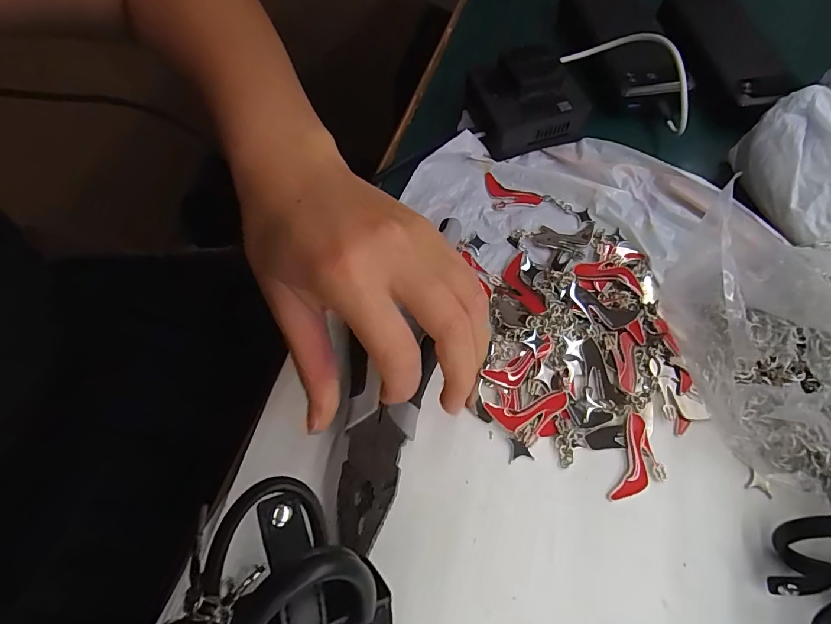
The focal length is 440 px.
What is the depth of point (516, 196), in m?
0.320
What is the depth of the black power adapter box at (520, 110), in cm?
33.5
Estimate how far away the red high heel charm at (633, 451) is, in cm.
23.9
